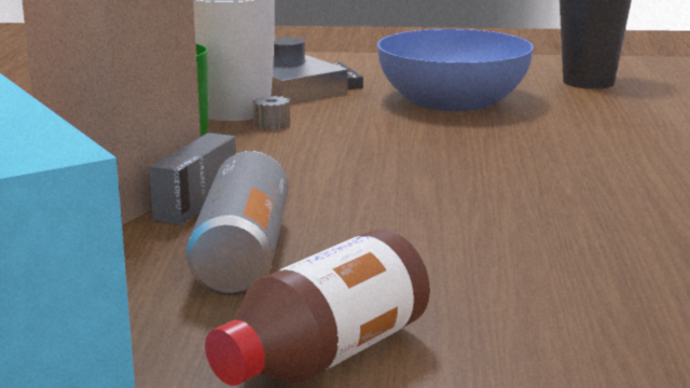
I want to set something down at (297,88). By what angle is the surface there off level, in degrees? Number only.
90
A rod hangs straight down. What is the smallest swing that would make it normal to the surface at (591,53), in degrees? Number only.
83
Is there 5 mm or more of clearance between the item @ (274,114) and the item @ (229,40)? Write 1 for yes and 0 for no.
1
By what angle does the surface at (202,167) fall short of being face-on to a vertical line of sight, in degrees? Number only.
90
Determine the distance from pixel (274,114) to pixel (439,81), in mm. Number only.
160
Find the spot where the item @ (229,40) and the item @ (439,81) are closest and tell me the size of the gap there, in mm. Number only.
106
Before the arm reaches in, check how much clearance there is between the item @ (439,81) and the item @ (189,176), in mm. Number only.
250
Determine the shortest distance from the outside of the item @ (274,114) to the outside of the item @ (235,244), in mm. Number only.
220
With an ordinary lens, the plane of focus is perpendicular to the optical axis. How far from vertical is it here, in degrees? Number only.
20
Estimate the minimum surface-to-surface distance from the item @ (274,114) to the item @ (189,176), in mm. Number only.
151
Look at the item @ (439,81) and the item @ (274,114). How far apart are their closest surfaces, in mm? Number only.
109
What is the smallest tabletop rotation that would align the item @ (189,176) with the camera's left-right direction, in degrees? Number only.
68
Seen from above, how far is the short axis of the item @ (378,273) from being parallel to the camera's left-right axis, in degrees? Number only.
42
